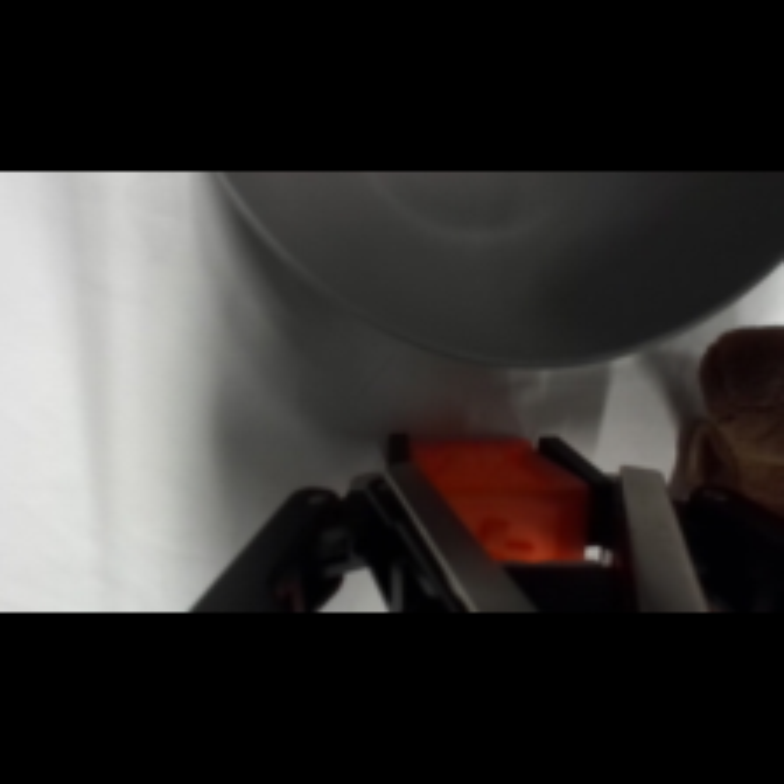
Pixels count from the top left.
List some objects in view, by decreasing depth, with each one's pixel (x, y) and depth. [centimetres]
1. gray metal bowl: [488, 267]; 14.7 cm
2. brown plush toy: [740, 446]; 13.6 cm

